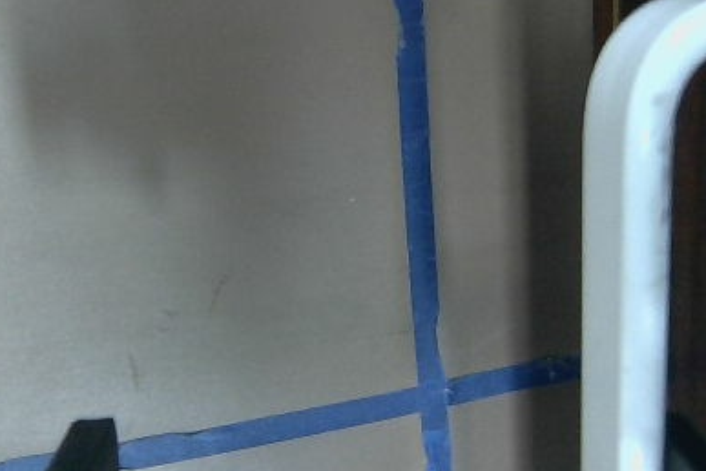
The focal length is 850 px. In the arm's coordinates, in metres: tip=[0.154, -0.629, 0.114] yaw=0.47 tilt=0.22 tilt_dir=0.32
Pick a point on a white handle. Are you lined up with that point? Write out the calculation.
White handle: at (646, 66)
Going straight down, the gripper lands at: (265, 254)
Gap right in the image ≈ 0.049 m
Gap up in the image ≈ 0.068 m
Image right, in the arm's axes = (cos(yaw), sin(yaw)) = (cos(0.47), sin(0.47)) = (0.892, 0.453)
Image up, in the arm's axes = (-sin(yaw), cos(yaw)) = (-0.453, 0.892)
Move = gap right × image right + gap up × image up = 0.049 × (0.892, 0.453) + 0.068 × (-0.453, 0.892) = (0.013, 0.083) m
Target = tip + move = (0.154, -0.629) + (0.013, 0.083) = (0.167, -0.546) m
Distance to move = √(0.013² + 0.083²) = 0.084 m
Lined up (within 0.02 m)? 0.084 ≥ 0.02, so no
